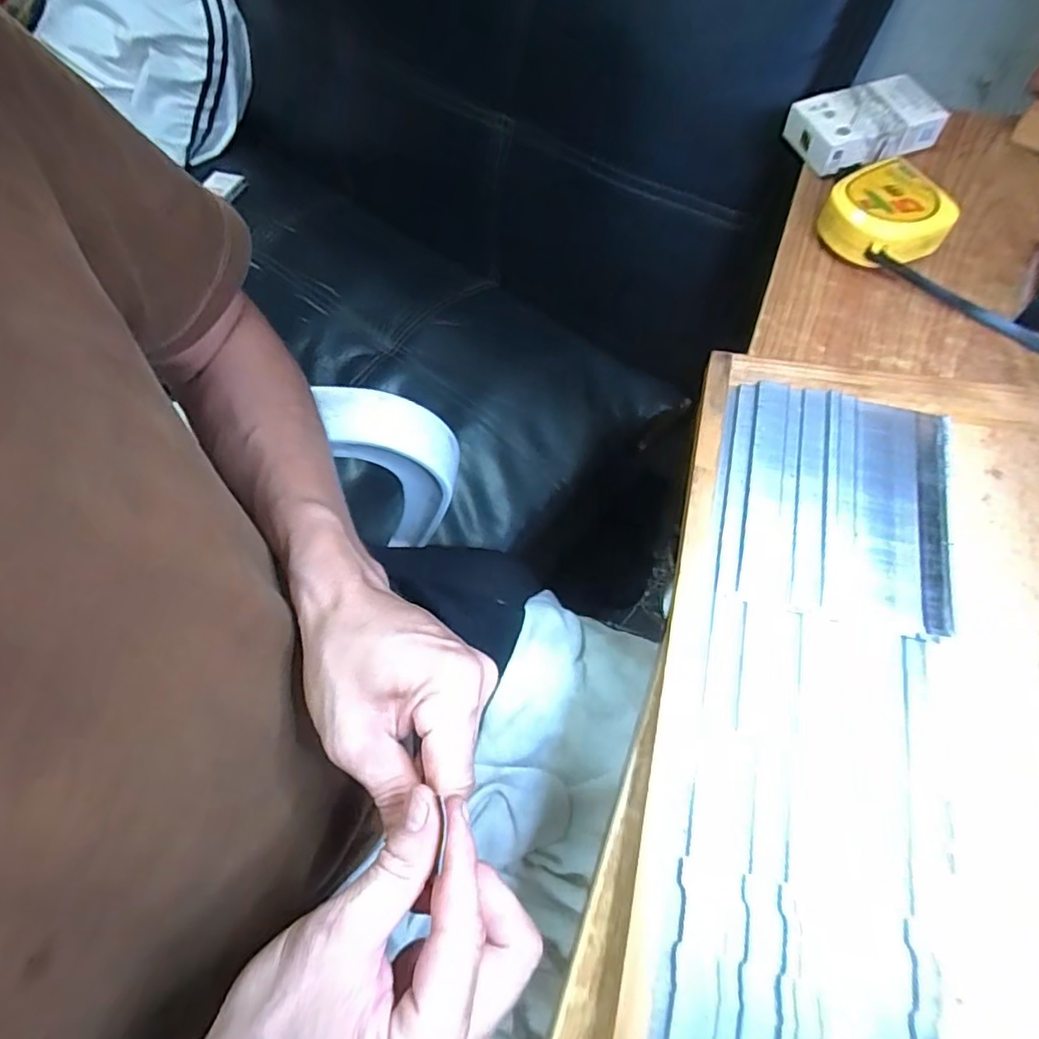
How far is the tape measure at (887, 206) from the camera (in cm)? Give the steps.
Endpoints: (819, 213), (959, 213)
Real span ≈ 8.9 cm
Apparent span = 959 − 819 = 140 px
Focal length ≈ 570 px
Depth = focal length × real span / apparent span = 570 × 8.9 / 140 = 36.2 cm
